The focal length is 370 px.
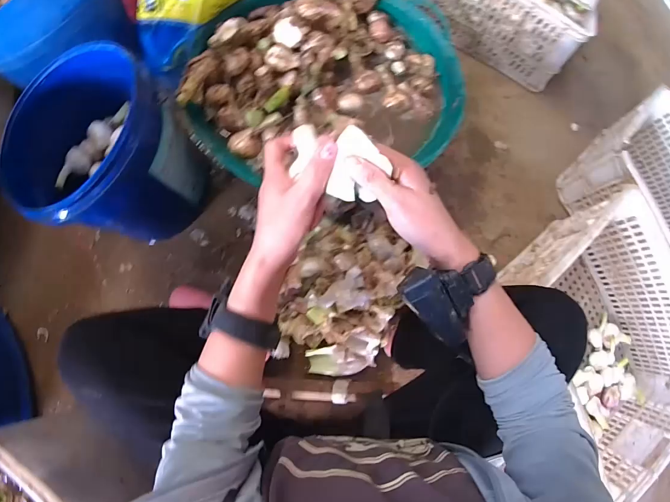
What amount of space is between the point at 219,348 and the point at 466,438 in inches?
11.28

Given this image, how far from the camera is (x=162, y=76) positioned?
0.778 meters

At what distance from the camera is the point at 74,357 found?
35.4cm

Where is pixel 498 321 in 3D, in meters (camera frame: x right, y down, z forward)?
(0.146, 0.058, 0.301)

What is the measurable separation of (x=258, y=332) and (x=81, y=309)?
27.89 inches

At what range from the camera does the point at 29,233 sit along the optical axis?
79.4cm

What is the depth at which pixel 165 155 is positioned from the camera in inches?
22.05

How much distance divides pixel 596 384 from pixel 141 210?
1092 millimetres

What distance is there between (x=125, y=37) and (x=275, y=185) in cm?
70.0

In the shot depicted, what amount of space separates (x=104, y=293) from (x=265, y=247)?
665 mm

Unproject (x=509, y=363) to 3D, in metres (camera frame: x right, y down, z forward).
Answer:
(0.163, 0.097, 0.301)

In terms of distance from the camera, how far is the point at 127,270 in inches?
30.13

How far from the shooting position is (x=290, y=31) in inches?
23.53

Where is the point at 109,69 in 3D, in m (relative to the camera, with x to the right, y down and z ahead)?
(-0.490, -0.435, 0.662)

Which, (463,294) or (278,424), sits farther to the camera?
(278,424)

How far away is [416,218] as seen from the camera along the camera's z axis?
0.298m

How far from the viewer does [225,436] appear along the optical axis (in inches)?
10.97

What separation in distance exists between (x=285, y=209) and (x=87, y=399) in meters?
0.316

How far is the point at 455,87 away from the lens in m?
0.657

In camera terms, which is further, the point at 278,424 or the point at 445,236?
the point at 278,424
